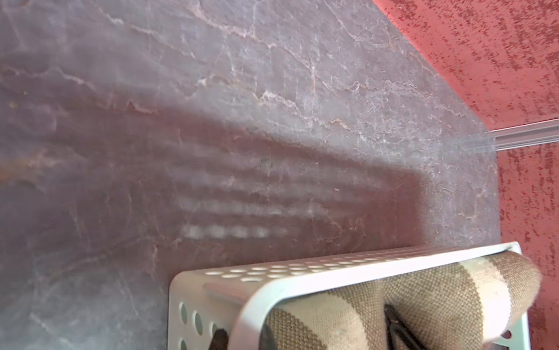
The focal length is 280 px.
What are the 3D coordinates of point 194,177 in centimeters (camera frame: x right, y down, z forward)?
(-5.0, 0.1, 15.7)

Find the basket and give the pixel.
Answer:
[320, 272]

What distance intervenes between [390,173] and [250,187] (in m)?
0.195

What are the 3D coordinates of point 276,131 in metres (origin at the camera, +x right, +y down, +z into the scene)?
(-0.004, -0.030, 0.209)

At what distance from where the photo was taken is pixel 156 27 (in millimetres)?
151

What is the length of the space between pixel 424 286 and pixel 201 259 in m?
0.164

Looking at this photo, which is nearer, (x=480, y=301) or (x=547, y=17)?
(x=480, y=301)

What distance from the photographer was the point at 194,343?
4.54 inches

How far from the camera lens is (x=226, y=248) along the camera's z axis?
168mm

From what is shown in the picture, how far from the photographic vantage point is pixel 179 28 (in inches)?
6.37

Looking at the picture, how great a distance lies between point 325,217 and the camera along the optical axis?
0.238 m

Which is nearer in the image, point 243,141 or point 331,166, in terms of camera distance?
point 243,141

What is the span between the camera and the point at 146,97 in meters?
0.143

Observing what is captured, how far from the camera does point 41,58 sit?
11.1 cm

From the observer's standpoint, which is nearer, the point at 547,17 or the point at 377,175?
the point at 377,175

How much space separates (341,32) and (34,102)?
0.261 m

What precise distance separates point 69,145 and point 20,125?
0.061 ft

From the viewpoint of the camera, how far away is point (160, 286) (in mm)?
137
